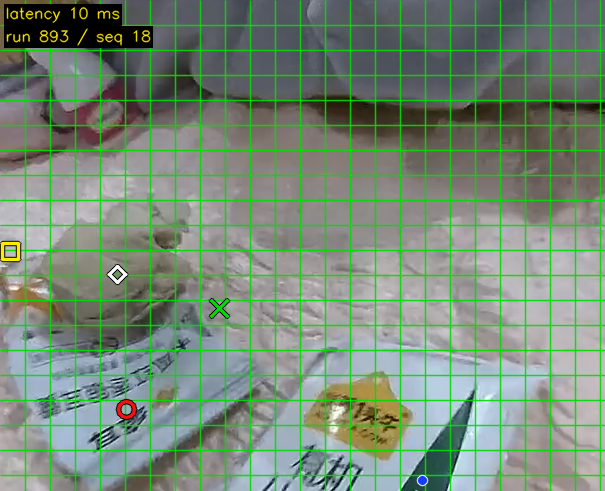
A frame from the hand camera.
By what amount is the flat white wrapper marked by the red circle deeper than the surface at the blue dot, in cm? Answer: 6.5 cm.
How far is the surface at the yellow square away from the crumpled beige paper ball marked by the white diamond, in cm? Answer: 18.4 cm.
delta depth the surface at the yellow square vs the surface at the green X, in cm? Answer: 10.5 cm.
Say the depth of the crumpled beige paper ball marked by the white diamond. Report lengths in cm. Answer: 18.5 cm.
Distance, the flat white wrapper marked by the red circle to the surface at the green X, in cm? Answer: 6.0 cm.
